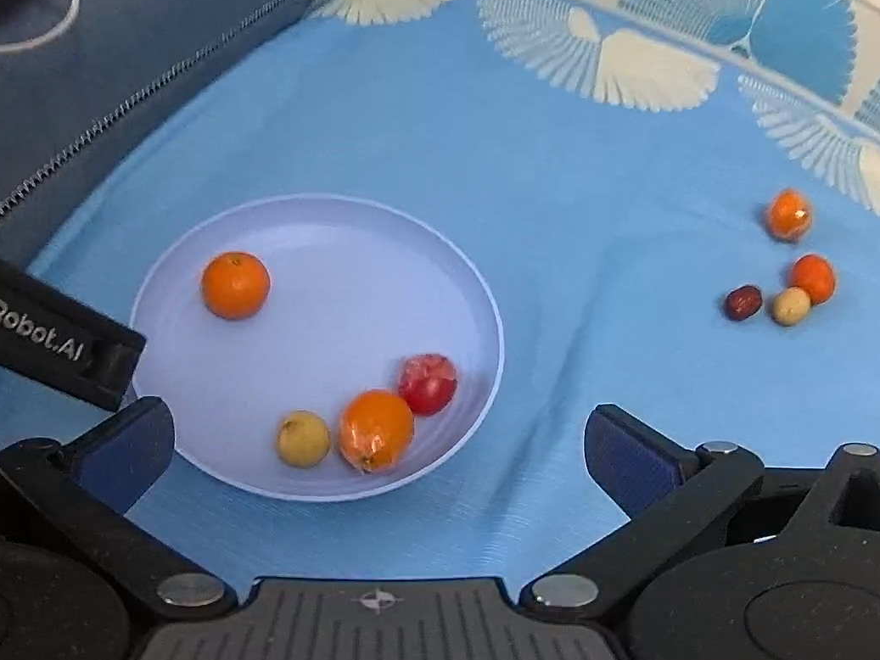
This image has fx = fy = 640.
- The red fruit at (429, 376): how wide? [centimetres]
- It measures about 2.9 cm.
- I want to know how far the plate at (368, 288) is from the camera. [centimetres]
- Roughly 37.0 cm from the viewpoint.
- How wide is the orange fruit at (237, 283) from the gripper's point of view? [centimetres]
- Around 3.9 cm across.
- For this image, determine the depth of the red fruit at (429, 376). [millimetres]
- Around 310 mm.
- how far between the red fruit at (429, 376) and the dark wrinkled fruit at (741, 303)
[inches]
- 8.9 in or so.
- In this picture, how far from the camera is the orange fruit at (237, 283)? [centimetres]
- It's roughly 33.8 cm from the lens.
